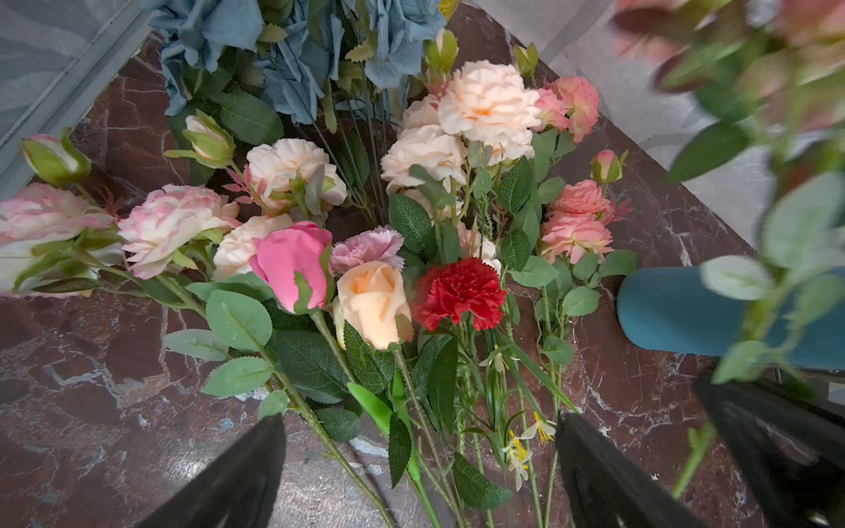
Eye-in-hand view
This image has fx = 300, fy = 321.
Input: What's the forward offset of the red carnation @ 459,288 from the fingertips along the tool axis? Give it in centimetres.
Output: 11.8
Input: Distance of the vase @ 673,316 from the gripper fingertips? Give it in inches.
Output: 14.3
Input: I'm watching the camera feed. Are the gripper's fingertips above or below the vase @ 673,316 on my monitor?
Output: below
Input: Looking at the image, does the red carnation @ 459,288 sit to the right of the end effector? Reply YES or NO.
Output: YES
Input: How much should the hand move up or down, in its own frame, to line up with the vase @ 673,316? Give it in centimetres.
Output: 10.9 down
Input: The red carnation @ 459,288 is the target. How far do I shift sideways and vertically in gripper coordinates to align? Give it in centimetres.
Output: 2.7 to the right, 2.3 down
